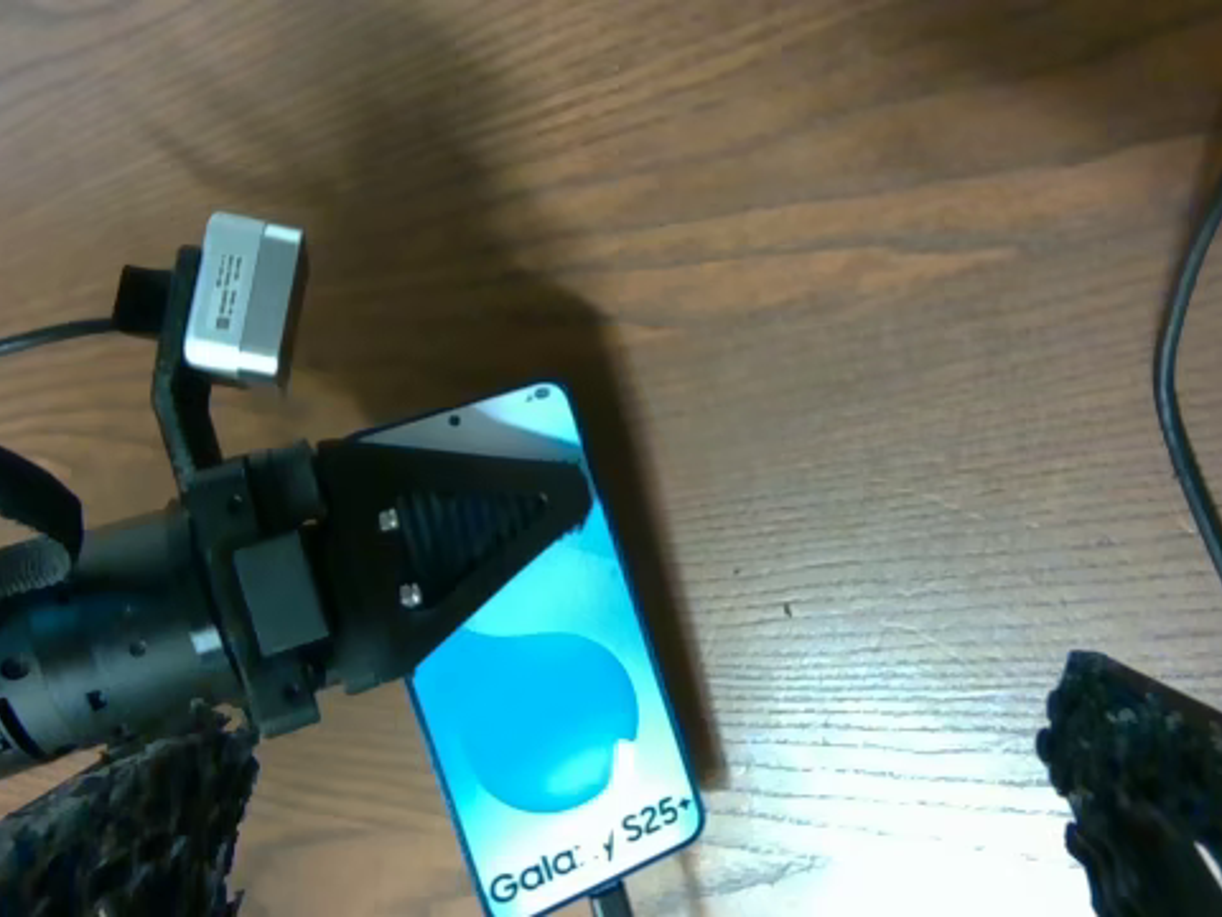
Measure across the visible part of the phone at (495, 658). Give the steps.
Actual size ≈ 7.5 cm
Edge pixels: (410, 687), (637, 611)
Size in pixels = sqrt((637 - 410)^2 + (687 - 611)^2) = 239 px
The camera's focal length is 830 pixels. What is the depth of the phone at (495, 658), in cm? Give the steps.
Distance from the camera = focal length * actual size / size in pixels = 830 * 7.5 / 239 = 26.0 cm
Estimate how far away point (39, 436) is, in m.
0.44
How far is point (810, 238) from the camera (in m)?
0.25
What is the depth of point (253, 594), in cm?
19.0
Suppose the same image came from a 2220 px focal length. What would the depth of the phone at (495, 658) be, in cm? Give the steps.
Distance from the camera = focal length * actual size / size in pixels = 2220 * 7.5 / 239 = 69.7 cm
